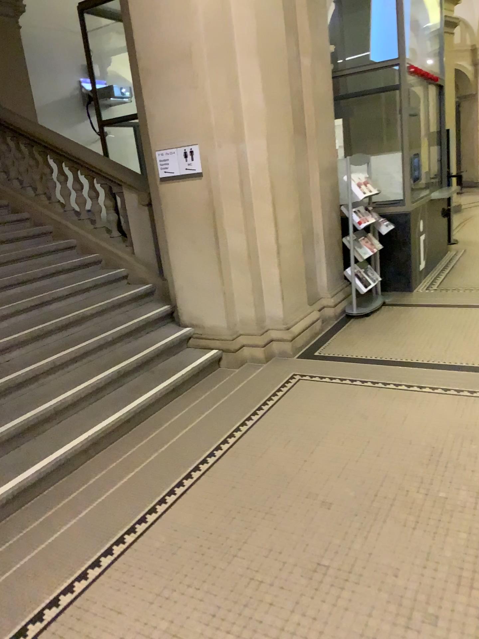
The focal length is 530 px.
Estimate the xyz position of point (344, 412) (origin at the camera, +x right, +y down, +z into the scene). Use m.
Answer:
(0.69, 0.64, 3.43)

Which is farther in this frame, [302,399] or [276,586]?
[302,399]

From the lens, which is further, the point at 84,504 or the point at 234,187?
the point at 234,187

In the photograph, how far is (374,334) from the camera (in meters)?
4.75

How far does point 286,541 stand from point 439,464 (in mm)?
952

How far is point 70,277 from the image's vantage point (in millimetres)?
4969

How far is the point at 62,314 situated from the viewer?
4387 millimetres

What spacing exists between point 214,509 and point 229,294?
2.17 metres

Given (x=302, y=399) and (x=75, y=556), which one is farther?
(x=302, y=399)

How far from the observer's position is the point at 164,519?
2555 millimetres

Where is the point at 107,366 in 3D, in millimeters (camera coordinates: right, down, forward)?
(-983, 408, 3967)

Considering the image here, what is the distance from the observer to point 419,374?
151 inches

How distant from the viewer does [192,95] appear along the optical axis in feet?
13.3

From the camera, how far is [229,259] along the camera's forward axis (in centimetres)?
441

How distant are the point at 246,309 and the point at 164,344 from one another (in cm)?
76

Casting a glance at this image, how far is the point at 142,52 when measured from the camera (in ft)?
13.4

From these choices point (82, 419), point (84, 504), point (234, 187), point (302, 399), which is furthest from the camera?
point (234, 187)

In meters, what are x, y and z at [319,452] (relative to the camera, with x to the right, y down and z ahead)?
(0.46, 0.79, 2.99)

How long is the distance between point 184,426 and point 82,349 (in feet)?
3.67

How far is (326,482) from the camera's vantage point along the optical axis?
2703mm

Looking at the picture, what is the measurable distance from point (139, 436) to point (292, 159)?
111 inches

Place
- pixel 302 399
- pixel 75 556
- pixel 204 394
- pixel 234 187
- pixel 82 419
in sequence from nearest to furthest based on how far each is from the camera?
pixel 75 556, pixel 82 419, pixel 302 399, pixel 204 394, pixel 234 187

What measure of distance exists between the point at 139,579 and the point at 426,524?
125 centimetres
